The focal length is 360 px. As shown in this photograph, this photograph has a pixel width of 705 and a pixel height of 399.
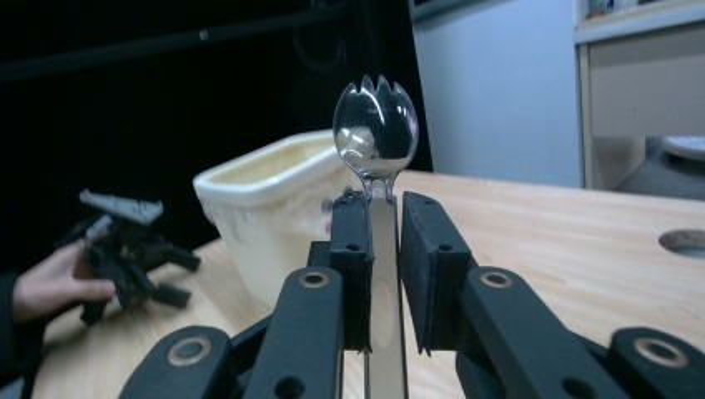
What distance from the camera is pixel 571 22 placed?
129.7 centimetres

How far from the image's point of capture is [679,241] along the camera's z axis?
32.9 cm

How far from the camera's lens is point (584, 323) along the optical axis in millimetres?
271

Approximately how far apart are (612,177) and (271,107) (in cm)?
153.2

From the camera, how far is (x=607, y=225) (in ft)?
1.245

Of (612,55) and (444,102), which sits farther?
(444,102)

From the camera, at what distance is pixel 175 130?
1268 millimetres

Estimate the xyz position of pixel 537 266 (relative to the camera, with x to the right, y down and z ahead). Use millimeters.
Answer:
(179, 65, 347)

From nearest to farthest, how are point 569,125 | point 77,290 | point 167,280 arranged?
point 77,290
point 167,280
point 569,125

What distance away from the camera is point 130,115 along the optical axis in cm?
118.2

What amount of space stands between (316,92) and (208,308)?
1295 millimetres

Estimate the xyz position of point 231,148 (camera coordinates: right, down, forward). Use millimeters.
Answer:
(-465, -195, 1400)

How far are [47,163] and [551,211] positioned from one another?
4.355 ft

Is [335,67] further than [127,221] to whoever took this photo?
Yes

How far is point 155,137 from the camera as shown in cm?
123.5

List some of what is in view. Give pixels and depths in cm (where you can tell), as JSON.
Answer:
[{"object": "spork", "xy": [376, 132]}, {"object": "tub", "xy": [266, 206], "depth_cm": 30.9}]

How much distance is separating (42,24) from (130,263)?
102.9 cm

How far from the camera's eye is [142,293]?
415 millimetres
